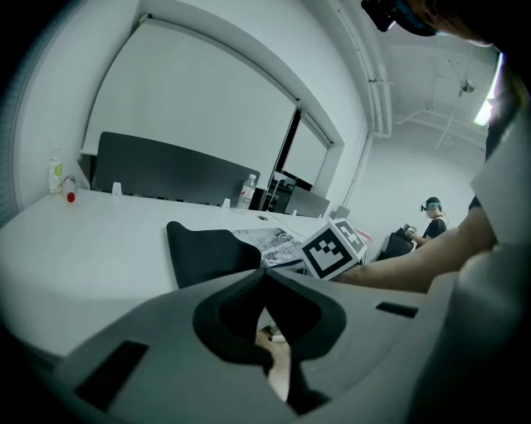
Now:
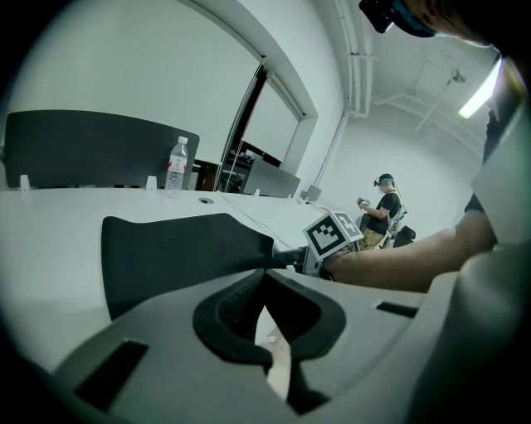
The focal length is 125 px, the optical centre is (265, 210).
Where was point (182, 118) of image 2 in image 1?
[243, 155]
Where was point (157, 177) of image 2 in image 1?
[230, 199]
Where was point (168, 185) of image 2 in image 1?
[239, 205]
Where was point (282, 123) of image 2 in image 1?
[313, 153]
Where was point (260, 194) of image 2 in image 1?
[296, 214]
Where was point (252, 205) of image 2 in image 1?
[293, 223]
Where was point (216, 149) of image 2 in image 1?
[264, 177]
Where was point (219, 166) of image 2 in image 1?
[265, 190]
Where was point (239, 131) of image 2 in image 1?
[280, 162]
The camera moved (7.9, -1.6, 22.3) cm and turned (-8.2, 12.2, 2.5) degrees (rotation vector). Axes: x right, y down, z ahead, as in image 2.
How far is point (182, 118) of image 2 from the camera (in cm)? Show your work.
Match in image 1: (243, 155)
Lens distortion: too large to triangulate
Depth ≈ 46.9 cm
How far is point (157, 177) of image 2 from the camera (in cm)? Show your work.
Match in image 1: (230, 199)
Lens distortion: too large to triangulate
Depth ≈ 38.7 cm
